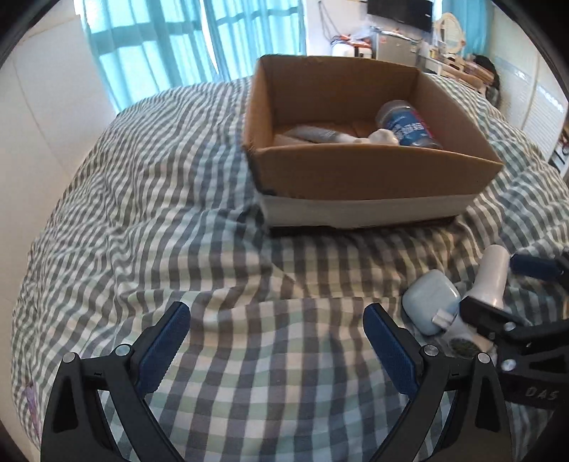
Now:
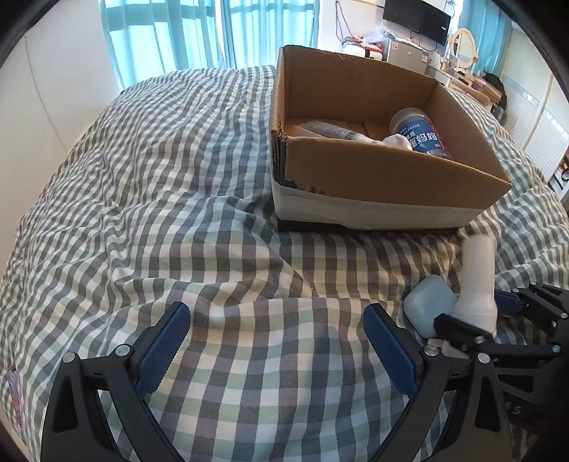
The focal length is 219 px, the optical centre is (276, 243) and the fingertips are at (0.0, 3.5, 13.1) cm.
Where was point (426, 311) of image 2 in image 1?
[426, 305]
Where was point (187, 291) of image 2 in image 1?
[184, 298]
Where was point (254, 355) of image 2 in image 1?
[247, 356]
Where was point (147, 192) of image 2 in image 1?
[147, 211]
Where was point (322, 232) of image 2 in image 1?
[313, 235]
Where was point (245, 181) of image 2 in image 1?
[236, 192]
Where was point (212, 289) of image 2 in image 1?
[206, 296]
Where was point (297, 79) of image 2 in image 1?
[278, 87]
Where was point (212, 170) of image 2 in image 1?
[205, 185]
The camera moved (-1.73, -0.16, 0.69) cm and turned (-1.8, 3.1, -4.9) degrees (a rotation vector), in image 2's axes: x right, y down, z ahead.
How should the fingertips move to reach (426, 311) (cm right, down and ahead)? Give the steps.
Same point in image 1: (426, 305)
Lens distortion: too large to triangulate
Depth ≈ 14.2 cm
Right of the camera ≈ 12.3 cm
Down from the camera ≈ 5.5 cm
From the fingertips = (right, down, depth) − fingertips = (12.3, 5.5, 14.2) − (0.0, 3.5, 13.1) = (12.3, 2.0, 1.1) cm
Would the fingertips close on that exact spot? no
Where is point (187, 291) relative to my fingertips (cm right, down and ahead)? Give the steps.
Same point in image 1: (184, 298)
Lens distortion: too large to triangulate
Depth ≈ 12.7 cm
Right of the camera ≈ -5.5 cm
Down from the camera ≈ 3.0 cm
From the fingertips = (right, down, depth) − fingertips = (-5.5, 3.0, 12.7) − (0.0, 3.5, 13.1) = (-5.5, -0.5, -0.4) cm
Would the fingertips close on that exact spot? no
